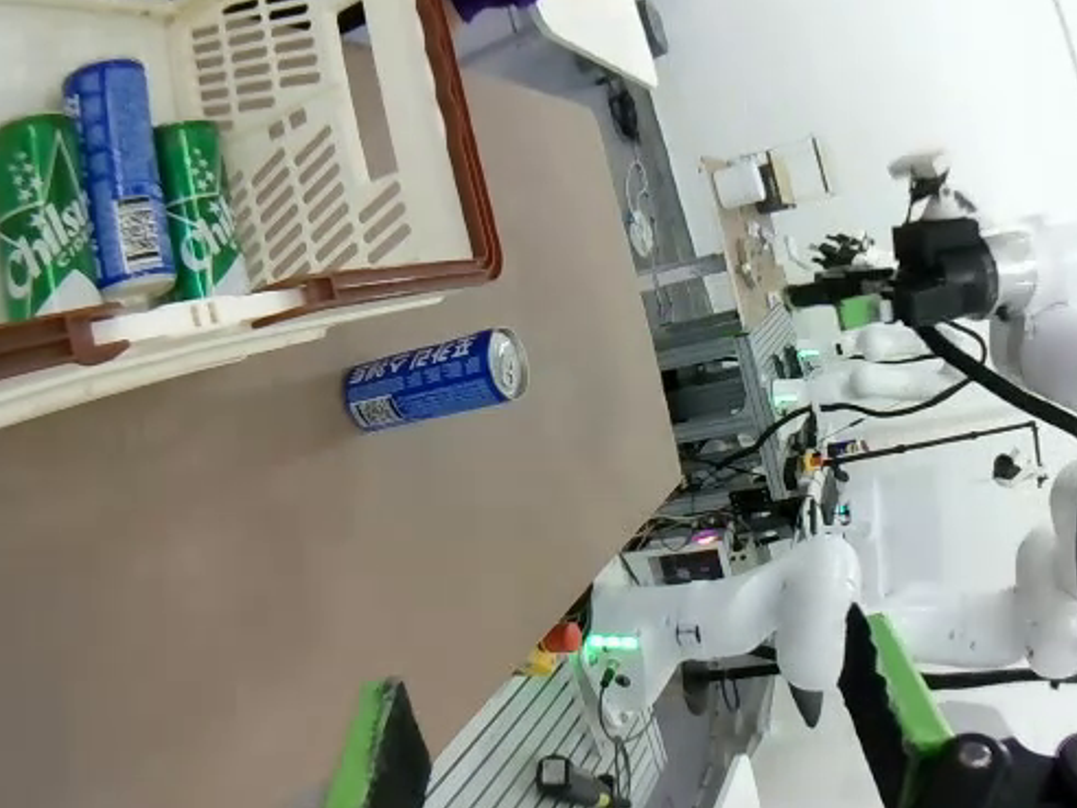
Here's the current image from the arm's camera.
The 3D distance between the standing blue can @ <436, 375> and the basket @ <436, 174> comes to 0.181m.
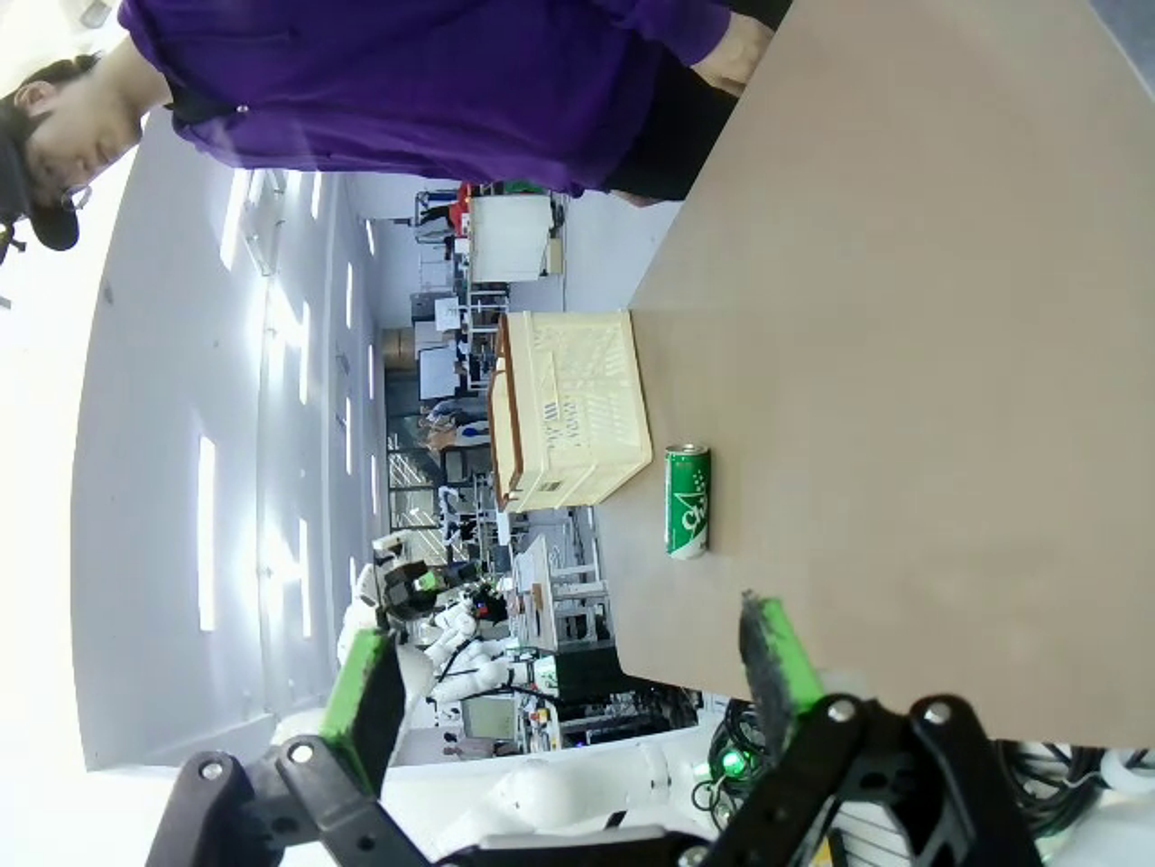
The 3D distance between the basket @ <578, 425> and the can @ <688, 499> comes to 0.243m.
